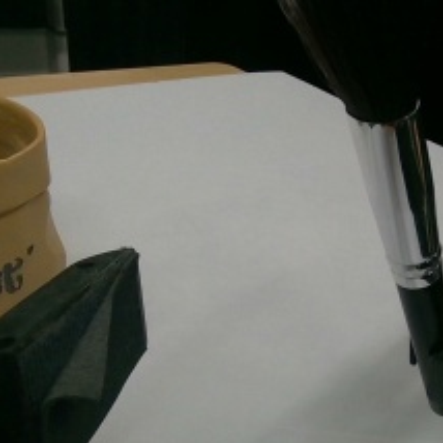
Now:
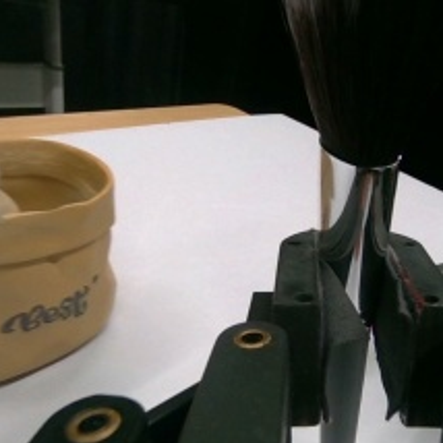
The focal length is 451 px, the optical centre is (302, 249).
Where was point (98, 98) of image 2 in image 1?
[106, 64]
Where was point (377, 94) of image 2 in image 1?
moved
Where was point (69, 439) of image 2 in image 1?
on the gripper
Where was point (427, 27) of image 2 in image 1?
moved
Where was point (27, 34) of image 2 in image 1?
out of view
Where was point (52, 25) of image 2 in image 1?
out of view
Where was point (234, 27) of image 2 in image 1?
out of view
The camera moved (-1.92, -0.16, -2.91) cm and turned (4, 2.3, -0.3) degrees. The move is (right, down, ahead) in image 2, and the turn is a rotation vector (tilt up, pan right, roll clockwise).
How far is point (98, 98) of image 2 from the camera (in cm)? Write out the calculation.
In image 1: (106, 64)
Lens distortion: small
Corrected for the turn = (106, 64) rotated by (-4, -2.3, 0.3) degrees = (90, 96)
Parallax in x = 90 - 98 = -8 px, too small to triangulate
Depth ≈ 201.4 cm
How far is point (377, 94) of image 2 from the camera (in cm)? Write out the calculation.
In image 1: it moved, so can't triangulate
Depth ≈ 7.3 cm
